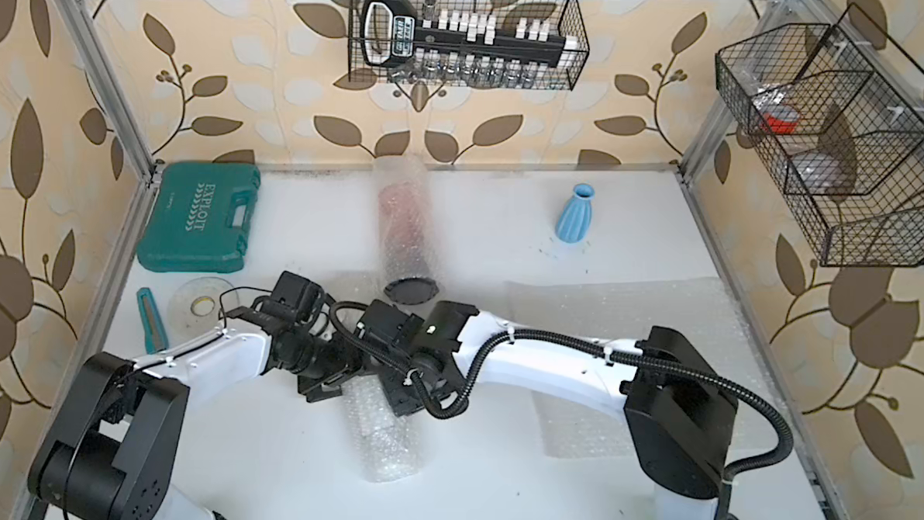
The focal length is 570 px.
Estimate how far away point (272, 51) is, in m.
1.04
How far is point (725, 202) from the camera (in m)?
1.17
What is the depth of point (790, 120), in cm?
82.9
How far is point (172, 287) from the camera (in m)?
1.04
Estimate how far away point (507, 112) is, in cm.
115.9
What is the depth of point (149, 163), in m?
1.25
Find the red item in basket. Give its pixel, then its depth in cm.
(768, 123), 82.7 cm
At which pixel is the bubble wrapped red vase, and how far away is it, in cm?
(404, 191), 105.9 cm
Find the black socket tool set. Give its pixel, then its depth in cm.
(451, 45), 86.2 cm
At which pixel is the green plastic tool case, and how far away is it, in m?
(199, 218), 1.080 m
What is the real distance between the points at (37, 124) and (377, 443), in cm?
71.9
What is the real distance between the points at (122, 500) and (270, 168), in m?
0.88
